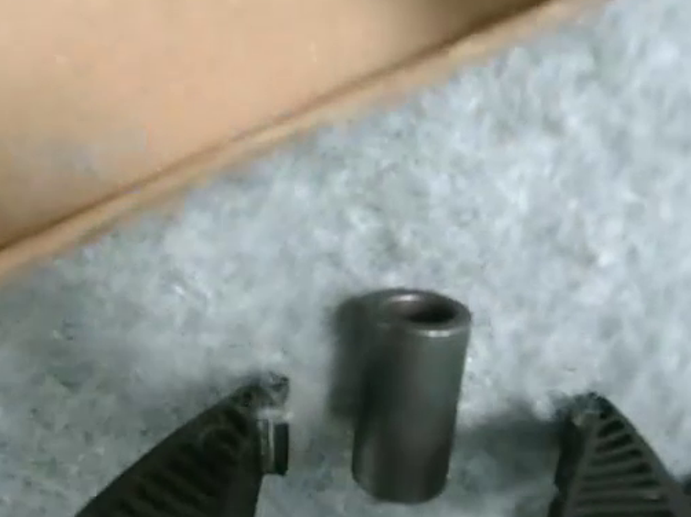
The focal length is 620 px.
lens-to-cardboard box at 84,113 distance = 10.2 cm.
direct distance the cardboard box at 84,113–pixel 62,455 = 7.3 cm.
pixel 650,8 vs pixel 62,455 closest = Pixel 650,8.
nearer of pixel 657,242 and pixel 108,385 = Pixel 657,242.
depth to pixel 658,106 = 9.3 cm.
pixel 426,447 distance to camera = 10.5 cm.
